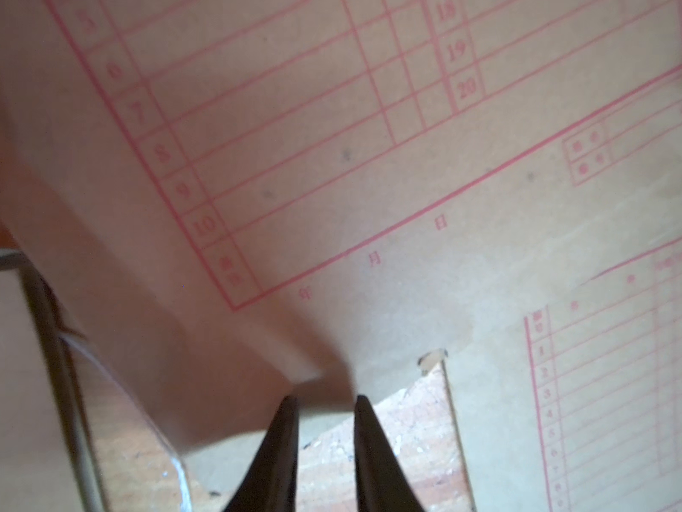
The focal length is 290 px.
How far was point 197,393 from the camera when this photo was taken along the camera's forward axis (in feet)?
0.29

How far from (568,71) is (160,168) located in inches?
4.91

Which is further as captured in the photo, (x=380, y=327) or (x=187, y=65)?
(x=380, y=327)

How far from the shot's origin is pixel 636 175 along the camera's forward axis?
10.8cm

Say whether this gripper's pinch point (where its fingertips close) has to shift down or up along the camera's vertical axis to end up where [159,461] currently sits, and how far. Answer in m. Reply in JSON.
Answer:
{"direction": "down", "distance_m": 0.017}

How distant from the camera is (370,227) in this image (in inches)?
3.58

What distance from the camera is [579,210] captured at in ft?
0.34

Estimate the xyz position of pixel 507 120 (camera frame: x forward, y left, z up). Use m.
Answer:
(0.091, -0.051, 0.039)

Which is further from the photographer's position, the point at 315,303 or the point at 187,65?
the point at 315,303

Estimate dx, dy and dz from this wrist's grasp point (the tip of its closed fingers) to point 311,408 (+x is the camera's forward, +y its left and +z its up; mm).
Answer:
(3, 4, -1)

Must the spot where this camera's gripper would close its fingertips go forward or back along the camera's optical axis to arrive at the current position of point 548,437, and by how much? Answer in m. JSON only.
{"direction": "forward", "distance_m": 0.035}

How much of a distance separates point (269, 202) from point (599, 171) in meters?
0.11

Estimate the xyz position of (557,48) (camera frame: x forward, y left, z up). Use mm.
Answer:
(89, -65, 59)

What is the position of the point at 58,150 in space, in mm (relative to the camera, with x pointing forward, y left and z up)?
(68, 72, 25)

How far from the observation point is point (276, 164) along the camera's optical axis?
0.08 metres

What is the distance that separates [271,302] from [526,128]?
9.5 cm

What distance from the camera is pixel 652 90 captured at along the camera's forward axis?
0.10 metres

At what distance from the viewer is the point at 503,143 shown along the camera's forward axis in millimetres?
93

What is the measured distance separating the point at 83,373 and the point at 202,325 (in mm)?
39

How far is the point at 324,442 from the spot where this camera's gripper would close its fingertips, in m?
0.02

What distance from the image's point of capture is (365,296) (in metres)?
0.10

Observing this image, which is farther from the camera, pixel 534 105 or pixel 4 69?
pixel 534 105

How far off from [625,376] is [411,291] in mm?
110

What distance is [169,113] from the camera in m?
0.07
